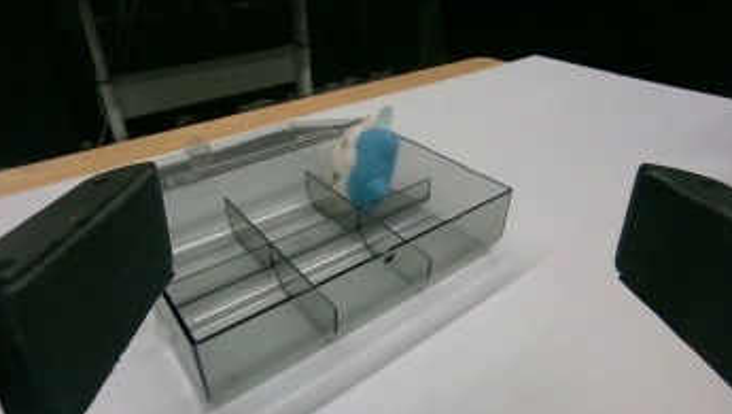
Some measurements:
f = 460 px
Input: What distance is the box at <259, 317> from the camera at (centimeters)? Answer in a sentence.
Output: In this image, the depth of the box at <259, 317> is roughly 17.7 cm.
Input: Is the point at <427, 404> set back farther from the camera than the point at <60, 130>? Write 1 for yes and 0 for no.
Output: 0
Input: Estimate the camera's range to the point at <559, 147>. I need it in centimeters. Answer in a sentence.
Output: The point at <559, 147> appears at a camera distance of 41.2 cm.
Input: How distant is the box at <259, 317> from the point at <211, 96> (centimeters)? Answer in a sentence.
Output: In the real scene, the point at <211, 96> and the box at <259, 317> are separated by 181.7 cm, point to point.
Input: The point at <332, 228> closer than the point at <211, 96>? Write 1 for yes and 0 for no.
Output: 1
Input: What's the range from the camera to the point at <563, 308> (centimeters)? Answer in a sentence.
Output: The depth of the point at <563, 308> is 24.1 cm.
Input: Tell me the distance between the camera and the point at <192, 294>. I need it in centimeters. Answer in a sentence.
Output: The camera sees the point at <192, 294> at a depth of 23.1 cm.
